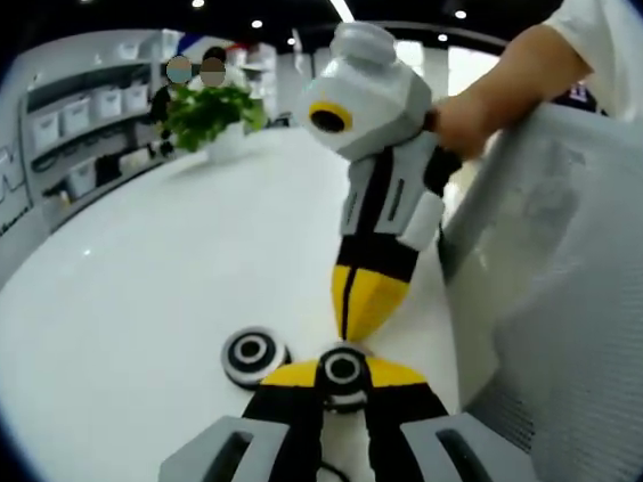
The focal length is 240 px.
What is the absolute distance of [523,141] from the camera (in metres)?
0.16

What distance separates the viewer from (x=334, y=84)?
0.11 metres

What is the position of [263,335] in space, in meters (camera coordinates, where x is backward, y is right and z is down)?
(-0.145, -0.038, 0.060)

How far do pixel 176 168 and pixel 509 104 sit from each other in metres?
1.08

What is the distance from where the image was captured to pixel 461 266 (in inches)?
8.71

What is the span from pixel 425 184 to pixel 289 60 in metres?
5.45

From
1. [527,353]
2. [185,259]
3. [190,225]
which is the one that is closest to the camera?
[527,353]

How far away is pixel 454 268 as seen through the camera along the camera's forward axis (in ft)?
0.75

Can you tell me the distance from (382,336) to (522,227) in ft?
0.49

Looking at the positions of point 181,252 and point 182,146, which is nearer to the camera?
point 181,252

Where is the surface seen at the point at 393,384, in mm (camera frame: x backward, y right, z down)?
(-77, 27, 54)

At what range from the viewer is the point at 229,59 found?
100.85 inches

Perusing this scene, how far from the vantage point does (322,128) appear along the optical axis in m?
0.14

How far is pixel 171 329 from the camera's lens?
0.17m

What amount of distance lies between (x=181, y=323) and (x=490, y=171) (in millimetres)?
331

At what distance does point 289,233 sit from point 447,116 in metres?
0.22

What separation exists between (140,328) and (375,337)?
8.21 inches

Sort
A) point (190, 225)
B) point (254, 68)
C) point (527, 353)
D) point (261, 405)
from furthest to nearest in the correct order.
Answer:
point (254, 68)
point (190, 225)
point (527, 353)
point (261, 405)

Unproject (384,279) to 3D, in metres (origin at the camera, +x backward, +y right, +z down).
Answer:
(-0.126, 0.034, 0.021)

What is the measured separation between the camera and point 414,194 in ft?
0.39

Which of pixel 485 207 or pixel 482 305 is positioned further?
pixel 485 207

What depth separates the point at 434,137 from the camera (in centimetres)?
11.9

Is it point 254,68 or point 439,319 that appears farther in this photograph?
point 254,68
